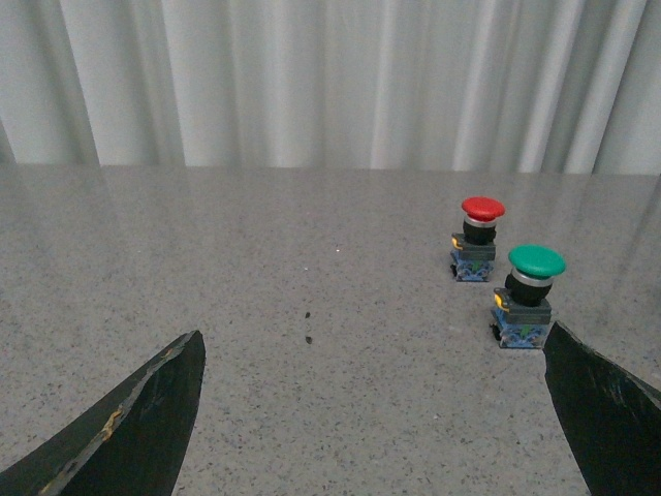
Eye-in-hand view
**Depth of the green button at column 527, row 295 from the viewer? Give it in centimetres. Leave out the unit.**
29.9

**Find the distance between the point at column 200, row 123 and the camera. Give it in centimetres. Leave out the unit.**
68.4

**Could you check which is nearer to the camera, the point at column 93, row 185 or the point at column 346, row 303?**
point at column 346, row 303

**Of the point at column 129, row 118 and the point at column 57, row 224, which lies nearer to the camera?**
point at column 57, row 224

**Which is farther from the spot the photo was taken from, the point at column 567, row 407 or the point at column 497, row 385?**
point at column 497, row 385

